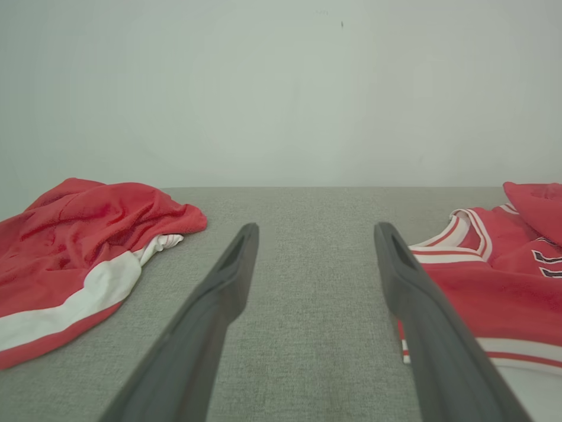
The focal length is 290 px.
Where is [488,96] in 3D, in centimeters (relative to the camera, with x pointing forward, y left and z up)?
(53.3, -41.5, 23.2)

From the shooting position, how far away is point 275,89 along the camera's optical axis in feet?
1.871

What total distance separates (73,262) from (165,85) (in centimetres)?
41.8

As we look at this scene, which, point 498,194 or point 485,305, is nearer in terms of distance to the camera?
point 485,305

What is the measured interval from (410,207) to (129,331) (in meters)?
0.350

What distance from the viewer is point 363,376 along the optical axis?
0.611 feet

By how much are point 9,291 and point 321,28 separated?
0.567m

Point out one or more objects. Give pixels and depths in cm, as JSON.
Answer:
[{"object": "jersey", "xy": [555, 282], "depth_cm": 19.1}]

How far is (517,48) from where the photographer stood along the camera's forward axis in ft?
1.614

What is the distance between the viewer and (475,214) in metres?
0.319

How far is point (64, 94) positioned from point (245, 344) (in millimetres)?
658

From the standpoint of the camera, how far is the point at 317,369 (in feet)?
0.636

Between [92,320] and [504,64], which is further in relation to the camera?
[504,64]

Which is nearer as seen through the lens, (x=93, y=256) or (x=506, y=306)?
(x=506, y=306)

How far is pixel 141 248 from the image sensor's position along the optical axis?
0.307m

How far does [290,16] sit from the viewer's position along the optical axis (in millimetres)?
516

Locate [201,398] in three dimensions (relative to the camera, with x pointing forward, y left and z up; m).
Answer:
(0.064, 0.018, -0.043)

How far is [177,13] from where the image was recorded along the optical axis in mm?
532
